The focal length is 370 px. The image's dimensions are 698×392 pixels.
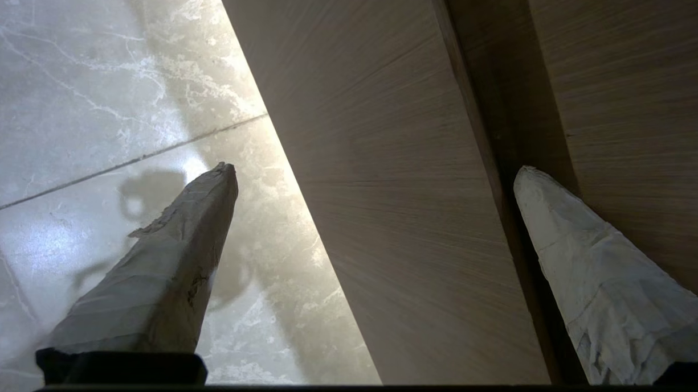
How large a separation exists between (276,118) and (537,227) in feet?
0.90

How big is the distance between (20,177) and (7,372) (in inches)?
9.63

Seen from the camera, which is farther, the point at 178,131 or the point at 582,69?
the point at 178,131

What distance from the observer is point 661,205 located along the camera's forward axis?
0.09 metres

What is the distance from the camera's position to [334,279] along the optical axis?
621 millimetres

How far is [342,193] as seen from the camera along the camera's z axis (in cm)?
26.0

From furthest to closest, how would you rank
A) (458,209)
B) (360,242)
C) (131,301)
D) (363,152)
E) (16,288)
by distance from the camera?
(16,288), (360,242), (363,152), (458,209), (131,301)

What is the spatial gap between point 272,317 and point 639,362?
0.57 m

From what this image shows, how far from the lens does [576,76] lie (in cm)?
9.2

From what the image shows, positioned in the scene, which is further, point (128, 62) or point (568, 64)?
point (128, 62)

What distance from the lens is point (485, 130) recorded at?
0.13 meters

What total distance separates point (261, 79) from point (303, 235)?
0.32 meters

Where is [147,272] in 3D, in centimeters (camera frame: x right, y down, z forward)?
(-4.3, 1.6, 7.7)

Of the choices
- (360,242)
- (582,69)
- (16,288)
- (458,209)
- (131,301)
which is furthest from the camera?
(16,288)

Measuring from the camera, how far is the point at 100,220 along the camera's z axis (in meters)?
0.49

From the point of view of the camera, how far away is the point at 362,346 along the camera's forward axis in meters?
0.65

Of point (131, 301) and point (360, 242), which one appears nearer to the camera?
point (131, 301)

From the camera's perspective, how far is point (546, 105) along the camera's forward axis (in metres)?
0.11

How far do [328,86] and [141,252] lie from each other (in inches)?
5.86

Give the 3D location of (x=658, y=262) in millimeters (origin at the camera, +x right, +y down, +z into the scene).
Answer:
(79, 17, 93)

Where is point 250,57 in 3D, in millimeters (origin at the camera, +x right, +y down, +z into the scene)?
(-88, -124, 329)

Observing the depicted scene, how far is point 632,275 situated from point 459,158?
0.230 feet

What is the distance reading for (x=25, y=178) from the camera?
45.7 cm
